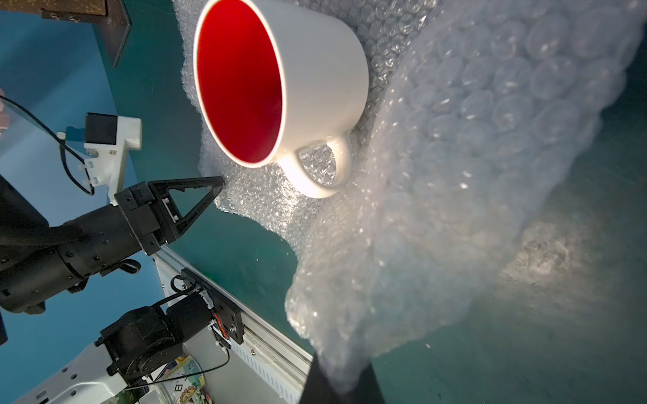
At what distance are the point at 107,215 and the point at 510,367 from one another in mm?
367

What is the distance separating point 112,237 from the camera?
0.27 m

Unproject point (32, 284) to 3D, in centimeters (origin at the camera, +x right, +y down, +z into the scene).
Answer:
(-26.4, 7.0, 25.0)

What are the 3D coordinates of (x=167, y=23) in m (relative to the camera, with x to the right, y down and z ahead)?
(-0.193, -0.206, 0.320)

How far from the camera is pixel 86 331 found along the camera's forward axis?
0.69 m

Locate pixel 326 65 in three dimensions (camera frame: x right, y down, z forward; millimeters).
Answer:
(2, -67, 134)

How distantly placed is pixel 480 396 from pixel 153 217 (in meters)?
0.33

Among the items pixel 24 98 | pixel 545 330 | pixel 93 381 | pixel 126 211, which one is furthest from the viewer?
pixel 24 98

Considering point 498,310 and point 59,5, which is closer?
point 498,310

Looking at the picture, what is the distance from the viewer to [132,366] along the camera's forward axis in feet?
1.28

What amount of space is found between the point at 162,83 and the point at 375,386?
441 mm

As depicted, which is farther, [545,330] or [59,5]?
[59,5]

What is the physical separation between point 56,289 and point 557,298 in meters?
0.41

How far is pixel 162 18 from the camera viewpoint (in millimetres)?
322

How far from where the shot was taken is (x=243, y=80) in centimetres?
16.8

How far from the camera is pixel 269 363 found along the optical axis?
0.41m

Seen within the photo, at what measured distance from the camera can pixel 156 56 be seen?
1.185 feet

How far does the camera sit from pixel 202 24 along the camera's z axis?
0.464 ft

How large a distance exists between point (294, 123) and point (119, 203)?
0.23 m

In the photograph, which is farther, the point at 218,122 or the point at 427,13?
the point at 218,122

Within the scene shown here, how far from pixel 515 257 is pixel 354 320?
13.0 cm

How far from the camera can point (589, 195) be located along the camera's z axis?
0.408ft

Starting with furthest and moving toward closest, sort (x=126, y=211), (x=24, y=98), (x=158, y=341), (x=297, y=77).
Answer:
(x=24, y=98)
(x=158, y=341)
(x=126, y=211)
(x=297, y=77)
